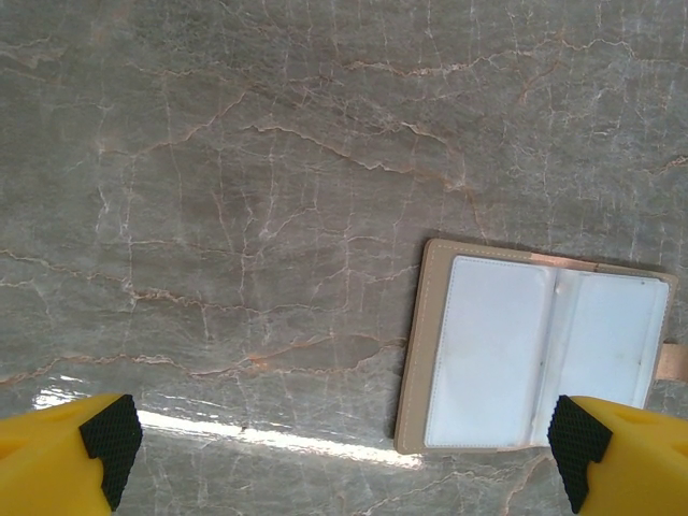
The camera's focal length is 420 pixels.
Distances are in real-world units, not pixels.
**Let me check the distance from the spot at pixel (70, 430) to the spot at pixel (552, 112). Reply in plain English.**
Measured in 3D, the distance from the spot at pixel (70, 430) to the spot at pixel (552, 112) is 23.0 centimeters.

**Let me check the distance from the spot at pixel (316, 59) to the spot at pixel (190, 160). Reply in plain English.**
Measured in 3D, the distance from the spot at pixel (316, 59) to the spot at pixel (190, 160) is 6.7 centimeters.

**Let me check the distance from the spot at pixel (66, 317) to the spot at pixel (418, 67). Reply in plain English.**
Measured in 3D, the distance from the spot at pixel (66, 317) to the spot at pixel (418, 67) is 18.0 centimeters.

**Is the camera more than 20 centimeters away from the spot at pixel (97, 285)? Answer yes or no.**
No.

**Distance of the spot at pixel (418, 67) from the lens? Reply in plain English.**
From where the picture was taken, the spot at pixel (418, 67) is about 18.8 centimeters away.

**What's the depth to the spot at pixel (66, 317)? Reply in plain English.**
Measured from the camera, the spot at pixel (66, 317) is 16.2 centimeters away.

**Looking at this photo, what's the depth of the spot at pixel (316, 59)? Reply in plain English.**
The spot at pixel (316, 59) is at a depth of 17.6 centimeters.

